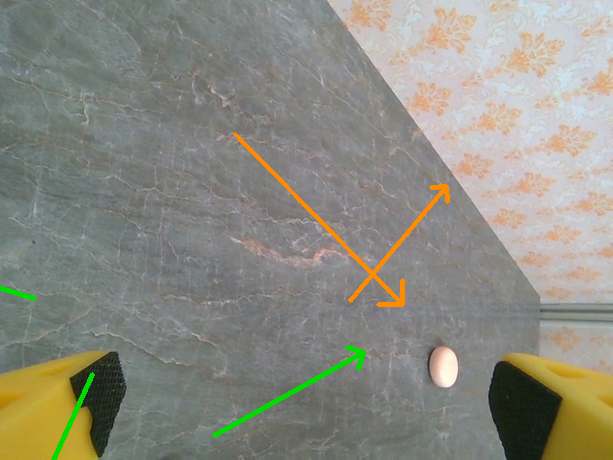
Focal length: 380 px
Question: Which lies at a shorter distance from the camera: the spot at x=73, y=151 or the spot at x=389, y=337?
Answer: the spot at x=73, y=151

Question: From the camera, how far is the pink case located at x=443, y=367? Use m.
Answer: 0.468m

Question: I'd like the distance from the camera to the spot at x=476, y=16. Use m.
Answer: 0.403m

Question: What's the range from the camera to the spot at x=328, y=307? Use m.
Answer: 0.368m

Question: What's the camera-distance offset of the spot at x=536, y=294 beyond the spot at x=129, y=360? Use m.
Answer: 0.578m

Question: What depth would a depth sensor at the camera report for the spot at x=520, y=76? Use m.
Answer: 0.441m

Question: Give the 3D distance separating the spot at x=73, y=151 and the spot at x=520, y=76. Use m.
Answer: 0.471m

